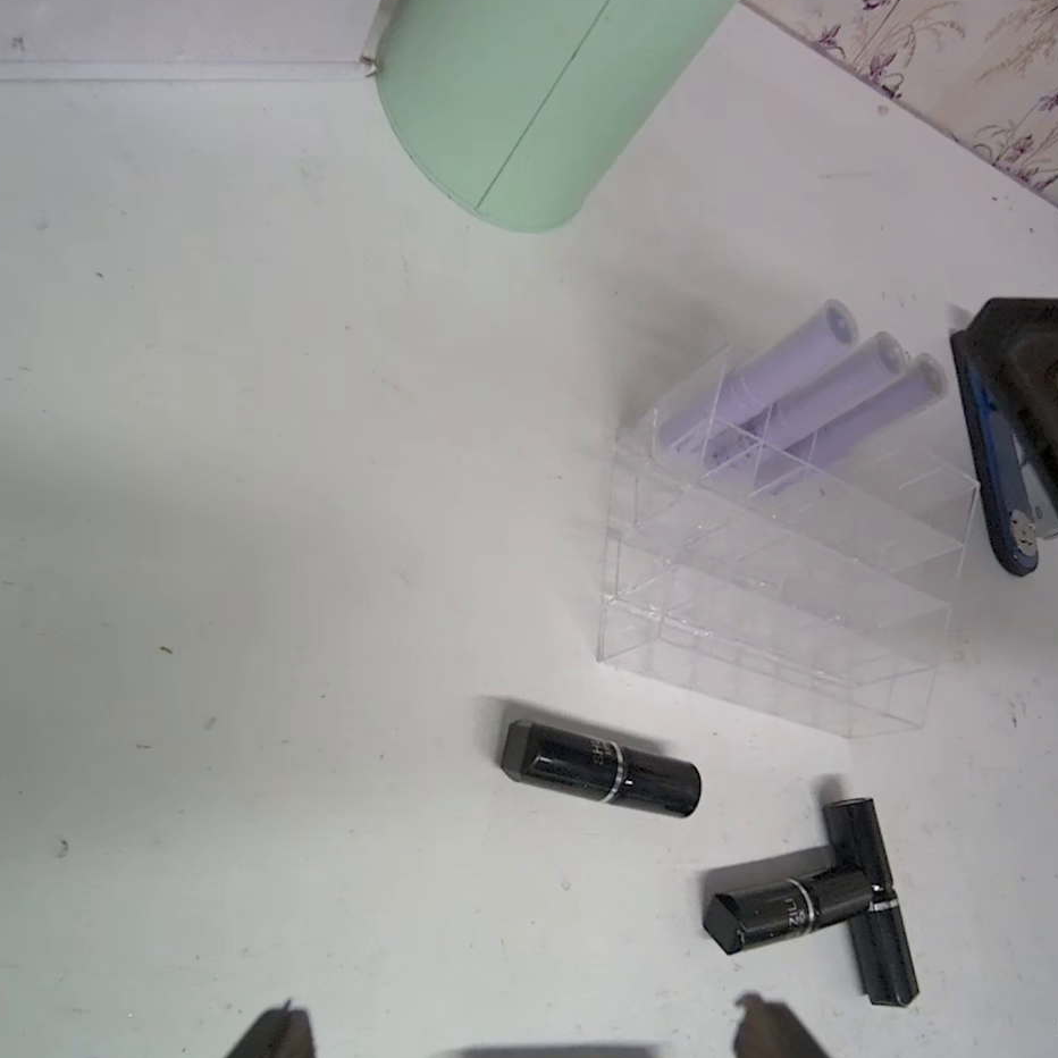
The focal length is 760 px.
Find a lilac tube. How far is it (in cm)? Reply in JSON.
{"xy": [821, 342], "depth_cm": 24.5}
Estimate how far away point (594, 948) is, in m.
0.27
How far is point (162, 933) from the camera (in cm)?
20.3
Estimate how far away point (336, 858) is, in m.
0.23
